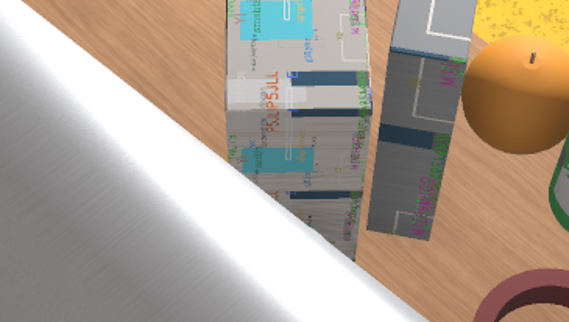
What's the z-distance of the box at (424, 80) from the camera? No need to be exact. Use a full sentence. In this image, the depth of the box at (424, 80) is roughly 670 millimeters.
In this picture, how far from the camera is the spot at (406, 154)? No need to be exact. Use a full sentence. The distance between the lens and the spot at (406, 154) is 733 millimeters.
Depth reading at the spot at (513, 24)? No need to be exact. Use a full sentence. In this image, the depth of the spot at (513, 24) is roughly 1721 millimeters.
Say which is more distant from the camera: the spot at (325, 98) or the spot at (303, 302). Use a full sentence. Between the spot at (303, 302) and the spot at (325, 98), the one that lies farther from the camera is the spot at (325, 98).
